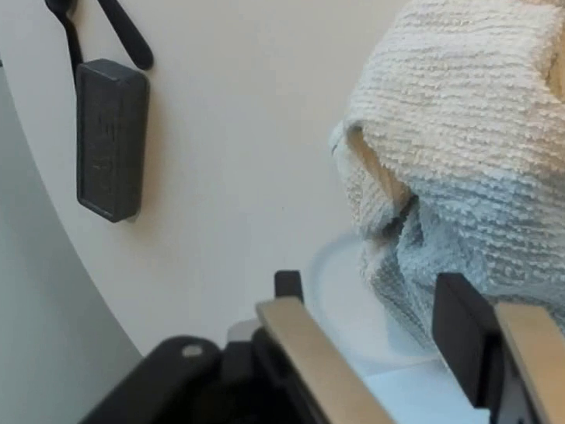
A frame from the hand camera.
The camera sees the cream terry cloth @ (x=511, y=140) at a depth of 22.9 centimeters.
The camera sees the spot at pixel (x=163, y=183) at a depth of 47.5 centimeters.
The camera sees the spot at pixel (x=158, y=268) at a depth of 51.2 centimeters.
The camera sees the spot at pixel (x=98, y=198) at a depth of 48.3 centimeters.
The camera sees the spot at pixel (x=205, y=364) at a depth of 11.0 centimeters.
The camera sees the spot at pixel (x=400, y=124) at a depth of 25.7 centimeters.
